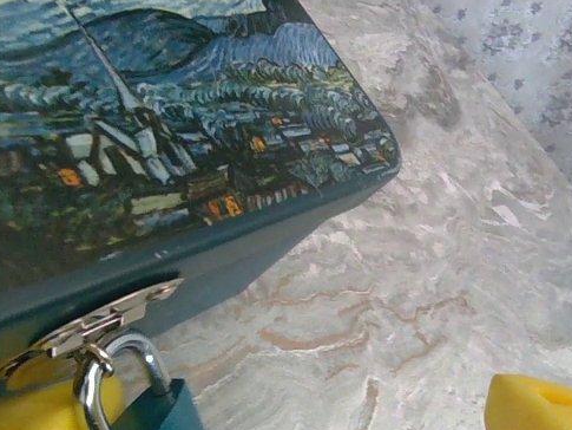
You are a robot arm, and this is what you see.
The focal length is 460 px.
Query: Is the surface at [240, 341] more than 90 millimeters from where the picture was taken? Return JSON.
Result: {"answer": true}
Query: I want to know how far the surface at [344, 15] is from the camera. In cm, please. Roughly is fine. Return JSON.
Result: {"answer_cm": 37}
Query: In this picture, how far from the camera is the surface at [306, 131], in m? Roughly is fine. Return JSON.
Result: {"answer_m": 0.10}
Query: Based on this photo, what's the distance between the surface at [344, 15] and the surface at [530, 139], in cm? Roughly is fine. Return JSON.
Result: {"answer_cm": 27}
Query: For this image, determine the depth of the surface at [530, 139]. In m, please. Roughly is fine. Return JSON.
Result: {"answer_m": 0.51}
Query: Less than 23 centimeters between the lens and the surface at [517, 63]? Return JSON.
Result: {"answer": false}
